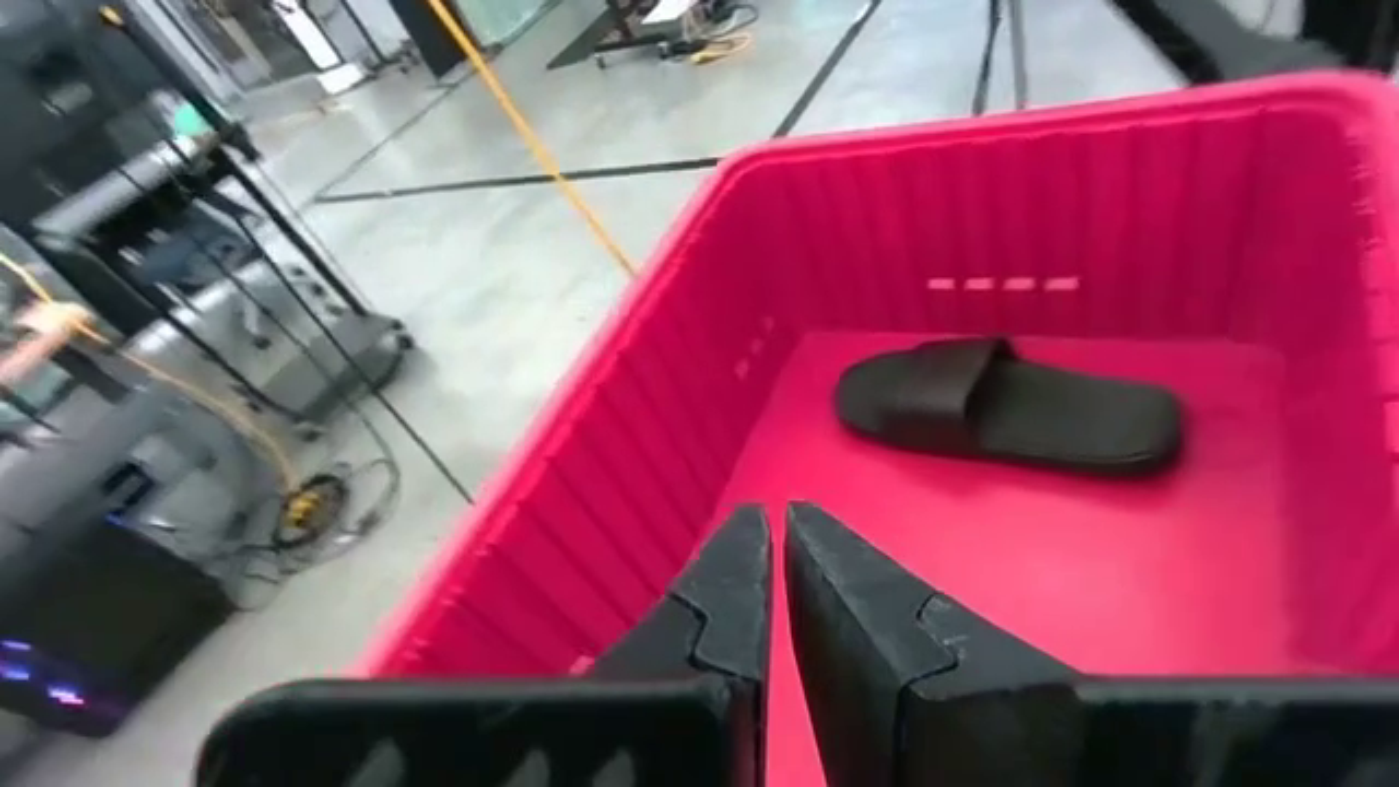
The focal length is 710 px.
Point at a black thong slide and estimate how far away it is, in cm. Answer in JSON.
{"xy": [949, 396], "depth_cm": 53.1}
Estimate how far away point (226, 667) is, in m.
1.983
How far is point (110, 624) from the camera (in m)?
1.961
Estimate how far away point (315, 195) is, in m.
4.655
